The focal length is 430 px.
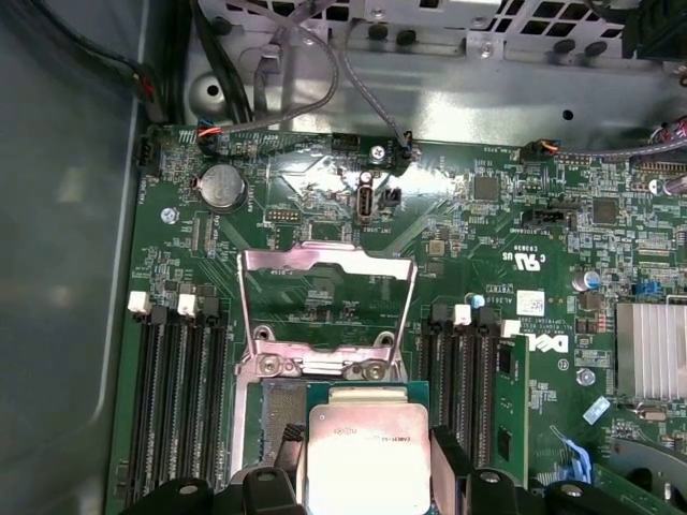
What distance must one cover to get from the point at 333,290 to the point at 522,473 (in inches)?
4.12

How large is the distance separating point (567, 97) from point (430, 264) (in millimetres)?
120

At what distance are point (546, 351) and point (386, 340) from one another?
0.074 meters

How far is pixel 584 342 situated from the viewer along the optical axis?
0.642 feet

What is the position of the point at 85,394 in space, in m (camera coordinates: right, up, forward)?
(-0.104, -0.053, 0.169)

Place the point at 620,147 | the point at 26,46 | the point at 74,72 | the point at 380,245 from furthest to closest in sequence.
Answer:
the point at 620,147 → the point at 380,245 → the point at 74,72 → the point at 26,46

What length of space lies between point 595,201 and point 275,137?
15.6 centimetres

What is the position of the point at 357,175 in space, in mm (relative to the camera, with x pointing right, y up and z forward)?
(7, 41, 201)

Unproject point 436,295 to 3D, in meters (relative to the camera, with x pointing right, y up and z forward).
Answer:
(0.043, -0.015, 0.196)

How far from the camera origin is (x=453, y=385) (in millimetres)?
188

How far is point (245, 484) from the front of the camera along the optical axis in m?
0.101

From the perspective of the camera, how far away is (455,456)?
0.398ft

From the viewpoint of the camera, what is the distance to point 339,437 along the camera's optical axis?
0.465ft

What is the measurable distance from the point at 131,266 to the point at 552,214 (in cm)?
19.3

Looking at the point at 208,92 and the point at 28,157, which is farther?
the point at 208,92

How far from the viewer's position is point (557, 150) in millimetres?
179

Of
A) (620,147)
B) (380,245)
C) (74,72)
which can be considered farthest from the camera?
(620,147)

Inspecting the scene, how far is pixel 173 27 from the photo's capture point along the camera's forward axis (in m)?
0.217

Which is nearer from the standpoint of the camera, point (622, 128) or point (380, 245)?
point (380, 245)

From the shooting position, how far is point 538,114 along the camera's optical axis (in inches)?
8.67

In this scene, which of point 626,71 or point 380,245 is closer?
point 380,245

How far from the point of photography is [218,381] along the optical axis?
0.185m

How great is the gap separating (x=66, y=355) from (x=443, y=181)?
0.173m
